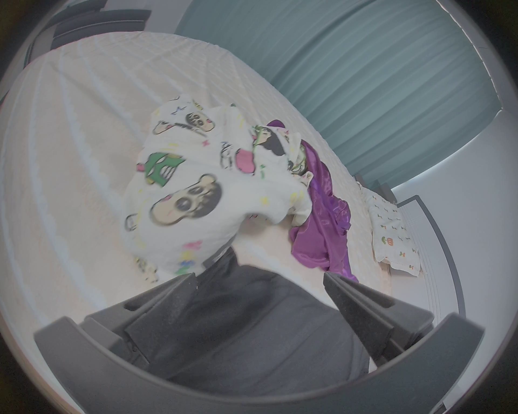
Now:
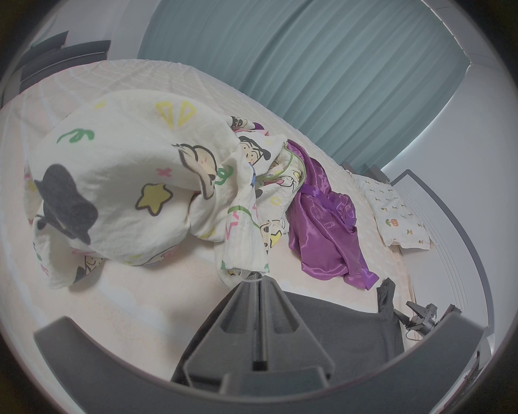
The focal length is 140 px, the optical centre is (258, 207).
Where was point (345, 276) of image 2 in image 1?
[326, 269]
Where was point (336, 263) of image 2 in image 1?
[321, 255]
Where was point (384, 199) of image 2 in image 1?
[387, 217]
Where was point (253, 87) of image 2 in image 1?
[284, 82]
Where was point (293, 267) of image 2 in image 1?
[285, 248]
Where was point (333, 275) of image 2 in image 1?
[316, 264]
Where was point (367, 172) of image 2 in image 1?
[377, 188]
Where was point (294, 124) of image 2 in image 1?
[316, 126]
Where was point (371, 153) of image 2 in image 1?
[385, 171]
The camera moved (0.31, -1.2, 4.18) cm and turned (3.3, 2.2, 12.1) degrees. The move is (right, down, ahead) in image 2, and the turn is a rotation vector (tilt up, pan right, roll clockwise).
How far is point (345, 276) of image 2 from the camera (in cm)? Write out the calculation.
Same point in image 1: (326, 269)
Lens distortion: too large to triangulate
Depth ≈ 22.0 cm
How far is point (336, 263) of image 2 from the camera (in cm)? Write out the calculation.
Same point in image 1: (321, 255)
Lens distortion: too large to triangulate
Depth ≈ 18.8 cm
